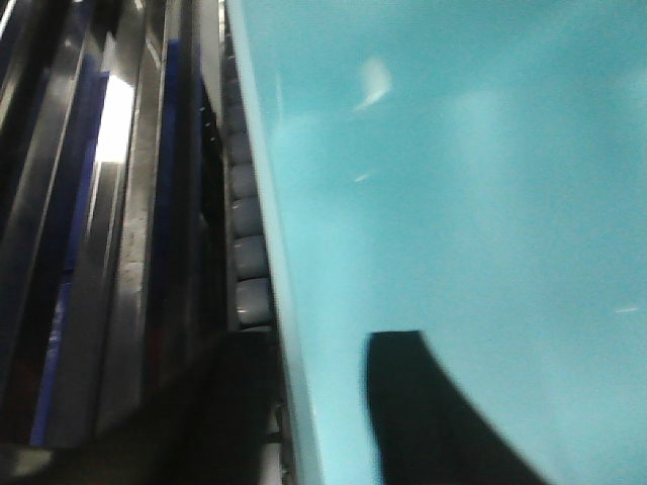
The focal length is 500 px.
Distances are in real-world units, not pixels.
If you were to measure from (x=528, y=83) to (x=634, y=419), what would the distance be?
5.92 inches

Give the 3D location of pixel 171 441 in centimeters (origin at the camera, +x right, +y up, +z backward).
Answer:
(-2.0, -3.1, -7.0)

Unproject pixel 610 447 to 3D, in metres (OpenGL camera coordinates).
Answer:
(0.116, -0.088, -0.194)

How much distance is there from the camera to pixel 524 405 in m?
0.201

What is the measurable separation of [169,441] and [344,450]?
0.501 ft

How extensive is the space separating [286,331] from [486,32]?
0.156m

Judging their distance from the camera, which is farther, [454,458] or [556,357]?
[556,357]

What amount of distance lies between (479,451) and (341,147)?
17.8 cm

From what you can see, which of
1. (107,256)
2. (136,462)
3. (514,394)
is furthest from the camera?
(107,256)

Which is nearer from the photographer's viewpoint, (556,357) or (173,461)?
(173,461)

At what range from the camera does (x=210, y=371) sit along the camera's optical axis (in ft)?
0.294

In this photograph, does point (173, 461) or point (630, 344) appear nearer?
point (173, 461)

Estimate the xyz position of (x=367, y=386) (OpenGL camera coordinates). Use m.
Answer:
(0.010, -0.030, -0.091)

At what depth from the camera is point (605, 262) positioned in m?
0.214

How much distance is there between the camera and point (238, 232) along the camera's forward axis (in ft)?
0.966

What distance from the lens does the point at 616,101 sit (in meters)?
0.231

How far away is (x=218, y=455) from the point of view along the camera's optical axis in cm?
7.1

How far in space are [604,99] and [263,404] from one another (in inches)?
8.72

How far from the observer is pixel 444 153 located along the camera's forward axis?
230 mm

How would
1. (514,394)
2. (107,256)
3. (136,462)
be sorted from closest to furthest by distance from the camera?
(136,462), (514,394), (107,256)

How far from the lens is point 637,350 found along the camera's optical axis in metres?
0.205

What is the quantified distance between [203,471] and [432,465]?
31 millimetres

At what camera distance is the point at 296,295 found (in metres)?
0.239
